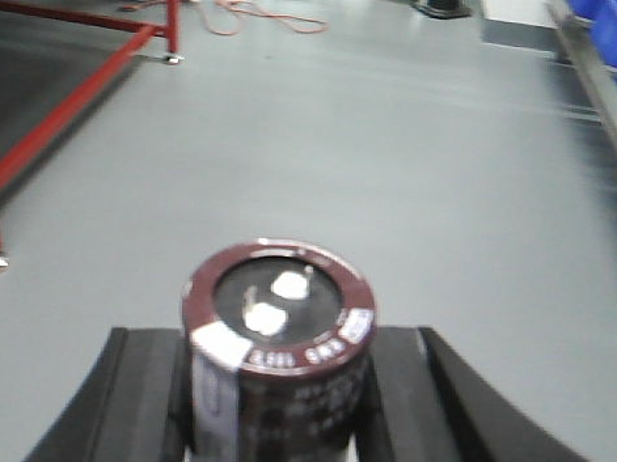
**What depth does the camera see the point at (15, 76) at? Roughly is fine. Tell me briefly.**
I'd estimate 8 feet.

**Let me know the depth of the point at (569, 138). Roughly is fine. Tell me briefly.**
The depth is 8 feet.

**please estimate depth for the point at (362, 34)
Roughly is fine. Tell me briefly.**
It's about 10 feet away.

